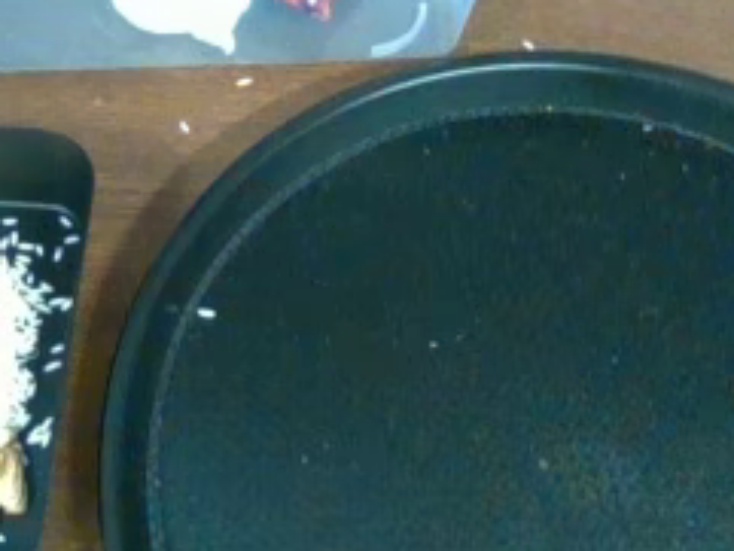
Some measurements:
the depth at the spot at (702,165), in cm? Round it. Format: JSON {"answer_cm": 45}
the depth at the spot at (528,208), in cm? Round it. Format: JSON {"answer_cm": 43}
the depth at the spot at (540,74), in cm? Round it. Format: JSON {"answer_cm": 45}
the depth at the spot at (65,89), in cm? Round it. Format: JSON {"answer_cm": 44}
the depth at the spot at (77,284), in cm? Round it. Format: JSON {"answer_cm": 39}
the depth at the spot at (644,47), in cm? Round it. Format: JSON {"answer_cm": 49}
